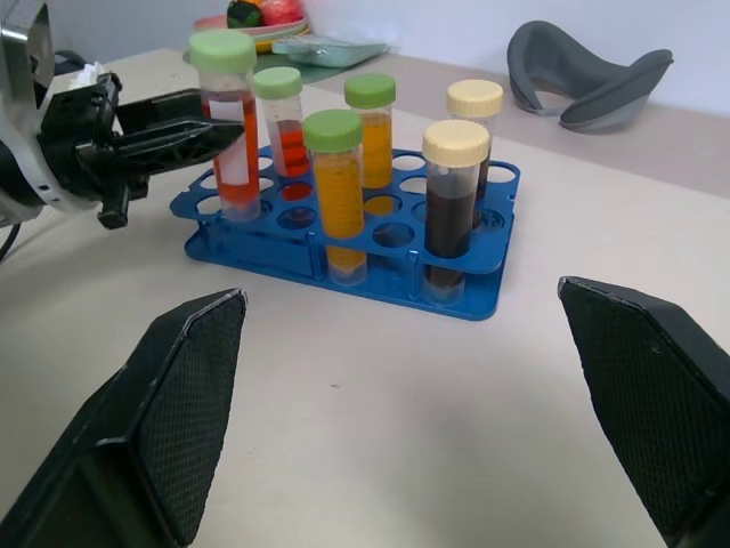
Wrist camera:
Estimate depth: point (486, 280).
0.310m
Locate a red tube with one point.
(236, 163)
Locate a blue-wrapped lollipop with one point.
Not in view
Where in the image do you see any test tubes, and how far from the camera (in meters)?
(333, 194), 0.276m
